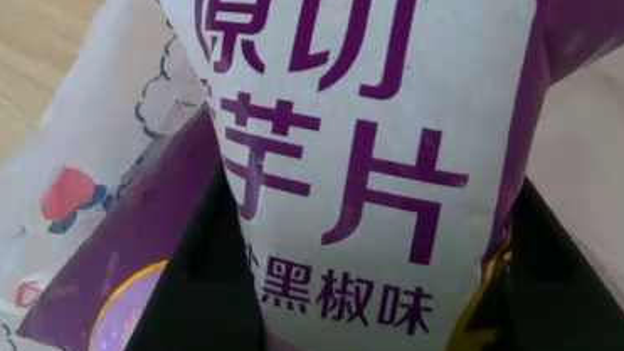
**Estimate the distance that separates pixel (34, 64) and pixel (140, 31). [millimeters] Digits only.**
176

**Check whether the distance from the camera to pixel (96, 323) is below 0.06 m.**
Nope.

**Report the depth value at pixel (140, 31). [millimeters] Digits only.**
207

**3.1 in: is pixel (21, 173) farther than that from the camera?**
Yep.

